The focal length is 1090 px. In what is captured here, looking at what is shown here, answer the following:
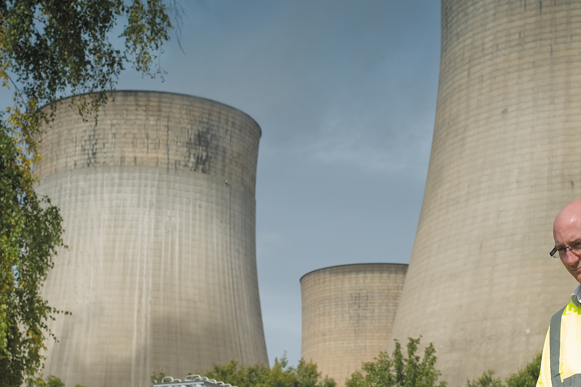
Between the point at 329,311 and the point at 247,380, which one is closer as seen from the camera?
the point at 247,380

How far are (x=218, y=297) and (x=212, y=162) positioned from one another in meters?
3.68

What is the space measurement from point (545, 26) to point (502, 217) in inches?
167

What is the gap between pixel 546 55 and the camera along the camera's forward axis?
2144cm

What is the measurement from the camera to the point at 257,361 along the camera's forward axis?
2888cm

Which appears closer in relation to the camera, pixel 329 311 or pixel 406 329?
pixel 406 329

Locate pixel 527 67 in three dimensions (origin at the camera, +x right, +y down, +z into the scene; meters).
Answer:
(4.70, -2.50, 21.47)

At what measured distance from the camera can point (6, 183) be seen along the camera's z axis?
8.68 metres

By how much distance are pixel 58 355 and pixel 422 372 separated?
35.6 ft

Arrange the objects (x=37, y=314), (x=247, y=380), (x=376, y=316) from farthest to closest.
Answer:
1. (x=376, y=316)
2. (x=247, y=380)
3. (x=37, y=314)

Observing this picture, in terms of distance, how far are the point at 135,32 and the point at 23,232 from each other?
2.03m

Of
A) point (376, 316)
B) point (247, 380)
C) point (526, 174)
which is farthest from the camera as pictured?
point (376, 316)

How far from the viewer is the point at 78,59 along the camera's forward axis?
9.40m

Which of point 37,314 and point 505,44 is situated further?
point 505,44

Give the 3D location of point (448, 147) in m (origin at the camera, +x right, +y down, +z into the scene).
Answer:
(3.19, -0.93, 21.88)

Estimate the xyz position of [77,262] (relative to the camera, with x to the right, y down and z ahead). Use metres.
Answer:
(-5.55, 1.80, 28.44)

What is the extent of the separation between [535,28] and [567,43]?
69 centimetres

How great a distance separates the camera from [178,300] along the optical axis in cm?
2741

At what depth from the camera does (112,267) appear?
27.9 m

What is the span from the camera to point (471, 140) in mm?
21292

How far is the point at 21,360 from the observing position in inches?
352

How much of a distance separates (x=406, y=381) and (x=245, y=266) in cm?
901

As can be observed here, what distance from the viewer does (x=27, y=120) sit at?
919 cm
